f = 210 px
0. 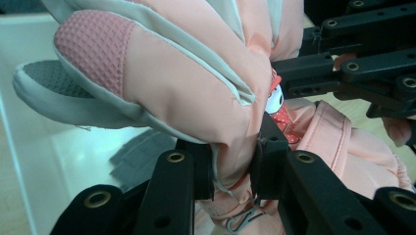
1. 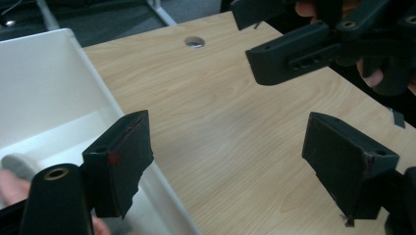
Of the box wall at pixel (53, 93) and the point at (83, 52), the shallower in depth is the point at (83, 52).
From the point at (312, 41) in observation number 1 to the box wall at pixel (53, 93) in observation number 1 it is 0.318 m.
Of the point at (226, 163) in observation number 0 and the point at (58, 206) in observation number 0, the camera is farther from the point at (58, 206) in observation number 0.
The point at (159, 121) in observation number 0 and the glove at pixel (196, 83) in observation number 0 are 0.019 m apart.
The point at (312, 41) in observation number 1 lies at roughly 0.103 m from the camera.
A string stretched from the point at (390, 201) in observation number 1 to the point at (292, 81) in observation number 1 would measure 0.448 m.
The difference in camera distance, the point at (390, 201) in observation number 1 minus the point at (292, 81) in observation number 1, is -0.413 m.
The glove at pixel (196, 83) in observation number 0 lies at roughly 0.075 m from the camera.
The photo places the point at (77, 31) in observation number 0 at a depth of 0.065 m.
